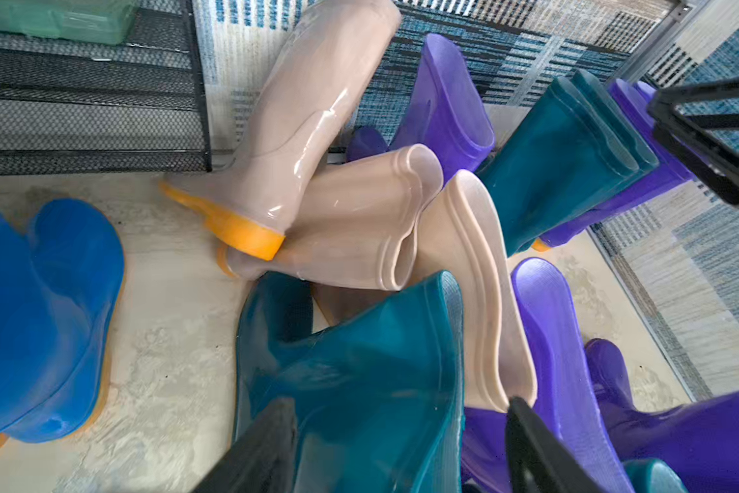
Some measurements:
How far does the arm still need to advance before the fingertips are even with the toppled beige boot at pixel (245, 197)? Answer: Estimated 232 millimeters.
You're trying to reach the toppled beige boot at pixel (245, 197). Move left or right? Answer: That's left.
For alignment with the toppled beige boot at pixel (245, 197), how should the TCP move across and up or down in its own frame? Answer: Go 149 millimeters left and 31 millimeters down.
